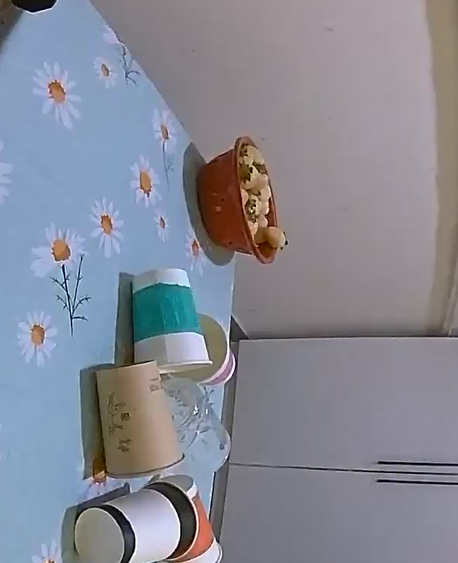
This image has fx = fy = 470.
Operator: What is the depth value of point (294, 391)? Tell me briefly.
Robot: Somewhere near 176.2 cm.
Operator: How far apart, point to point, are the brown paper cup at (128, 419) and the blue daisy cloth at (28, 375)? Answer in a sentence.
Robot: My estimate is 8.9 cm.
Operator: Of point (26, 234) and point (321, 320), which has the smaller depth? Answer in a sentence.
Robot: Point (26, 234) is closer.
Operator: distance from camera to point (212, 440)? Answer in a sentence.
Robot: That's 44.0 cm.
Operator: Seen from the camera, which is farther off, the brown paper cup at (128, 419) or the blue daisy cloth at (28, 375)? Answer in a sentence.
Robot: The brown paper cup sits farther back.
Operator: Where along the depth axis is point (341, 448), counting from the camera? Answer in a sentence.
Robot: Point (341, 448) sits about 160.3 cm away.
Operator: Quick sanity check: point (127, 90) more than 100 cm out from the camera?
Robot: no
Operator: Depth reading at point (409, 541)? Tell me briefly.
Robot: 136.8 cm or so.
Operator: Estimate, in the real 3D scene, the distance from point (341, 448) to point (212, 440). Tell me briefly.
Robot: Close to 131.2 cm.
